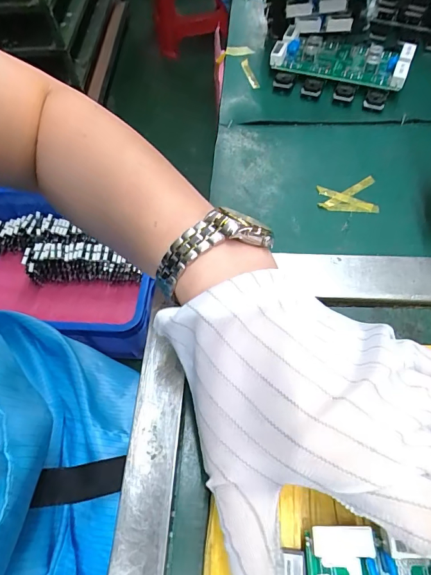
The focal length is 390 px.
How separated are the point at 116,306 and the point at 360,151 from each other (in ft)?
3.260

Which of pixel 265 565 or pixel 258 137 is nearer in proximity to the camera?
pixel 265 565

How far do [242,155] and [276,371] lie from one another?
19.2 centimetres

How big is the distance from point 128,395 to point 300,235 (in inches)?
9.41

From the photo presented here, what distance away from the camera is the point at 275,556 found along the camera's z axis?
143 mm

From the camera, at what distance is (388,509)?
0.126 m

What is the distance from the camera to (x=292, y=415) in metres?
0.138

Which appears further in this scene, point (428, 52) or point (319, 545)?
point (428, 52)

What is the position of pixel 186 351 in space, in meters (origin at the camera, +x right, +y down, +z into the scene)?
(-0.013, 0.028, 0.173)

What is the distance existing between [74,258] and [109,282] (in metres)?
0.118

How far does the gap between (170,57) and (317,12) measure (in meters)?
2.264

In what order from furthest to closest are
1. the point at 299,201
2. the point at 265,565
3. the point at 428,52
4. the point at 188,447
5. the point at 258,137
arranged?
the point at 428,52
the point at 258,137
the point at 299,201
the point at 188,447
the point at 265,565

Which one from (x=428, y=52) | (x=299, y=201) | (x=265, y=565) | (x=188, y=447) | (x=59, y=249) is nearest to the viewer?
(x=265, y=565)

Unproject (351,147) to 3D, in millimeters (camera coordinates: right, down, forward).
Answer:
(101, -104, 291)

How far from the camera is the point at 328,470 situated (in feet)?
0.436

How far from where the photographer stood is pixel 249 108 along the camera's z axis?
313 millimetres

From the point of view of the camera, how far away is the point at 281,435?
13.9 cm

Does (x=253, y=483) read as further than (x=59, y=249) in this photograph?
No

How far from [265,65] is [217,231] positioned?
242 millimetres

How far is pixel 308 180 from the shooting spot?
0.274 metres

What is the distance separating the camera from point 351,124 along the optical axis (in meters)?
0.306

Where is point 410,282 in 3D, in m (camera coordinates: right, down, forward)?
(0.114, -0.003, 0.228)

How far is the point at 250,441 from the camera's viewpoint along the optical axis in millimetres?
144
